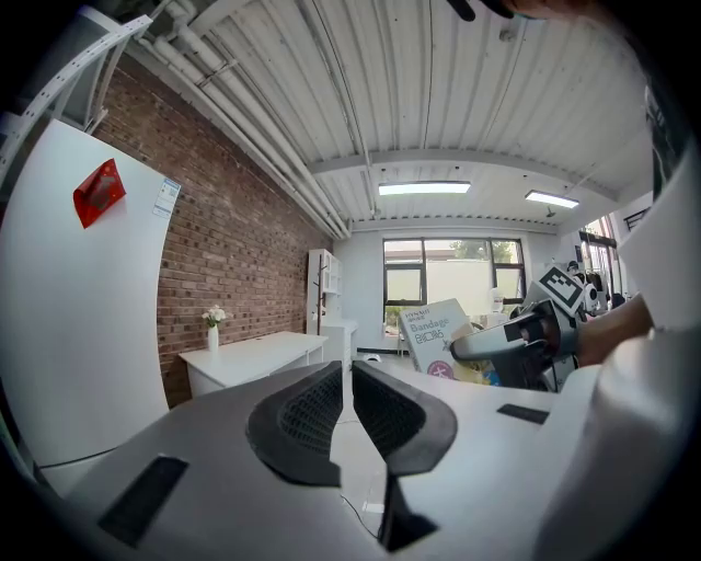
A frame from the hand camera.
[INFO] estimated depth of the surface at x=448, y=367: 0.15 m.
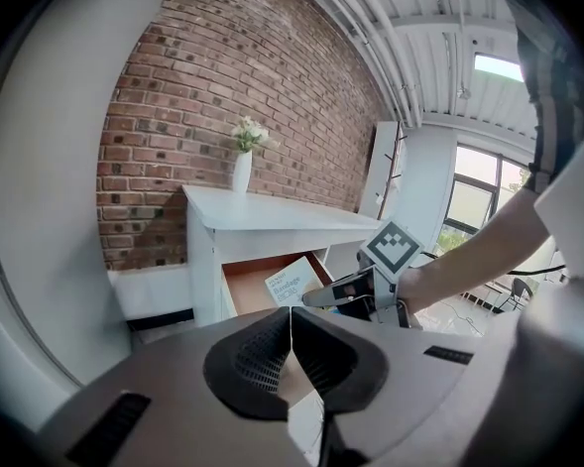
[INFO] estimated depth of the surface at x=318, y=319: 0.08 m.
